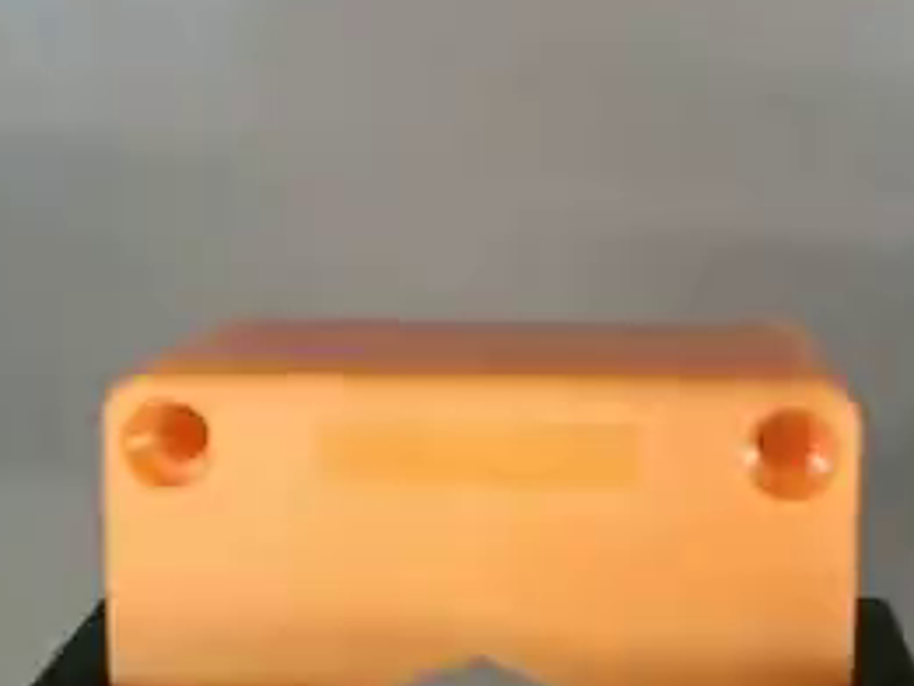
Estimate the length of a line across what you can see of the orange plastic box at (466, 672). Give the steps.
Real span ≈ 6.9 cm
Opposite edges: (113, 672), (849, 672)
Apparent span = 849 − 113 = 736 px
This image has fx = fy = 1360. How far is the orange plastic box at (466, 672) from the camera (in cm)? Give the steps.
Distance from the camera = focal length × real span ÷ apparent span = 1360 × 6.9 ÷ 736 = 12.8 cm
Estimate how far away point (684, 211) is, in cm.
35.0
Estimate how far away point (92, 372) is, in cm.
34.5
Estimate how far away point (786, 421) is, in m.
0.126
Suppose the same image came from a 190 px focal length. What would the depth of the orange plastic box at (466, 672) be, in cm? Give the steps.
Distance from the camera = focal length × real span ÷ apparent span = 190 × 6.9 ÷ 736 = 1.8 cm
